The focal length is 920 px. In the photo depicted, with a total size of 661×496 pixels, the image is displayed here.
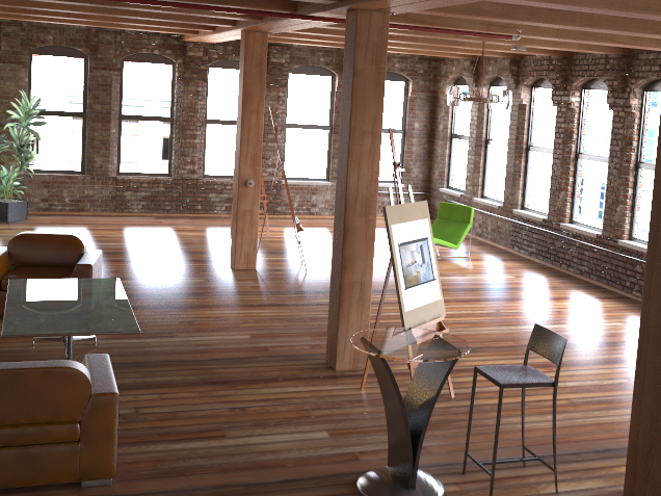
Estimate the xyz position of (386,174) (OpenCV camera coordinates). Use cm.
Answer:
(109, -144, 1789)

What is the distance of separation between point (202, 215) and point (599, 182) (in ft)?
24.1

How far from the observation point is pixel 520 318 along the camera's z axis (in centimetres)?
1027

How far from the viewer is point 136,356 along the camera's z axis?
323 inches

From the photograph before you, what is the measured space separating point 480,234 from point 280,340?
25.3ft

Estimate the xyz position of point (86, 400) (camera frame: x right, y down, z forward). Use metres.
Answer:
(-1.40, 0.88, 5.50)

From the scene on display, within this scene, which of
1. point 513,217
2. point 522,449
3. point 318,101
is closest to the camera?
point 522,449

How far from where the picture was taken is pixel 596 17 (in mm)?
8171

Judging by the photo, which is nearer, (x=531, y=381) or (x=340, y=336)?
(x=531, y=381)

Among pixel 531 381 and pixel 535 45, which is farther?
pixel 535 45

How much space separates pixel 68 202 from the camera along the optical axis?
1611 centimetres

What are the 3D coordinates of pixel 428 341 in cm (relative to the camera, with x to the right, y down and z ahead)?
(60, 57, 563)

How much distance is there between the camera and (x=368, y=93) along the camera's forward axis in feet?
25.1

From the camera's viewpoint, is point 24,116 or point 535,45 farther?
point 24,116

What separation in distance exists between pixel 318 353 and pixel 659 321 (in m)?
5.05

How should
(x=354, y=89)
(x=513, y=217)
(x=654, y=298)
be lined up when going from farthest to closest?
(x=513, y=217)
(x=354, y=89)
(x=654, y=298)

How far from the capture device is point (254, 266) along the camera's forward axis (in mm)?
12230

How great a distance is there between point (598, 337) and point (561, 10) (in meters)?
3.53

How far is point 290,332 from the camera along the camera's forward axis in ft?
30.3

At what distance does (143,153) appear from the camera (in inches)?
649

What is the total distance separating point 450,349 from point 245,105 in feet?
23.1

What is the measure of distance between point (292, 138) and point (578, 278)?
21.4 feet

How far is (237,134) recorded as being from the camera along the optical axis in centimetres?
1205
